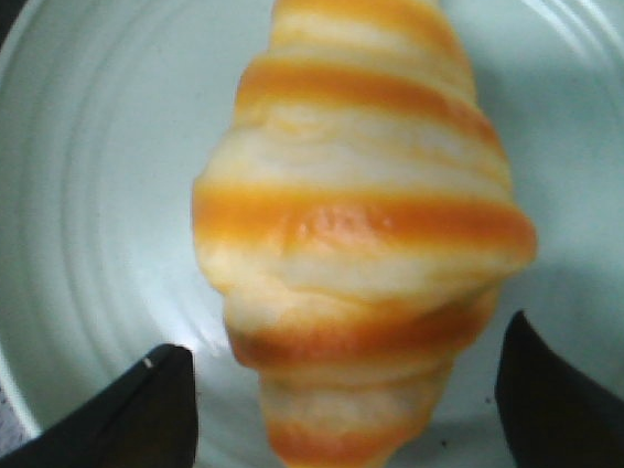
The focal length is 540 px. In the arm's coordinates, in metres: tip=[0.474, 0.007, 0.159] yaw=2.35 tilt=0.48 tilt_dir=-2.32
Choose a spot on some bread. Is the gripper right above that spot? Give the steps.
Bread: pixel (362, 232)
Spot straight below the gripper: (346, 380)
Gap right in the image ~ 0.003 m
Gap up in the image ~ 0.029 m
Image right, in the arm's axes = (cos(yaw), sin(yaw)) = (cos(2.35), sin(2.35)) = (-0.703, 0.711)
Image up, in the arm's axes = (-sin(yaw), cos(yaw)) = (-0.711, -0.703)
Move = gap right * image right + gap up * image up = 0.003 * (-0.703, 0.711) + 0.029 * (-0.711, -0.703) = (-0.023, -0.018) m
Target = tip + move = (0.474, 0.007) + (-0.023, -0.018) = (0.451, -0.011) m
Length of the move = sqrt((-0.023)**2 + (-0.018)**2) = 0.029 m
Lined up (within 0.02 m)? 0.029 >= 0.02, so no
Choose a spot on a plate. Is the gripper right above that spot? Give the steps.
Plate: pixel (109, 97)
Spot straight below the gripper: (346, 380)
Gap right in the image ~ -0.066 m
Gap up in the image ~ 0.075 m
Image right, in the arm's axes = (cos(yaw), sin(yaw)) = (cos(2.35), sin(2.35)) = (-0.703, 0.711)
Image up, in the arm's axes = (-sin(yaw), cos(yaw)) = (-0.711, -0.703)
Move = gap right * image right + gap up * image up = -0.066 * (-0.703, 0.711) + 0.075 * (-0.711, -0.703) = (-0.007, -0.100) m
Target = tip + move = (0.474, 0.007) + (-0.007, -0.100) = (0.467, -0.093) m
Length of the move = sqrt((-0.007)**2 + (-0.100)**2) = 0.100 m
Lined up (within 0.02 m)? 0.100 >= 0.02, so no
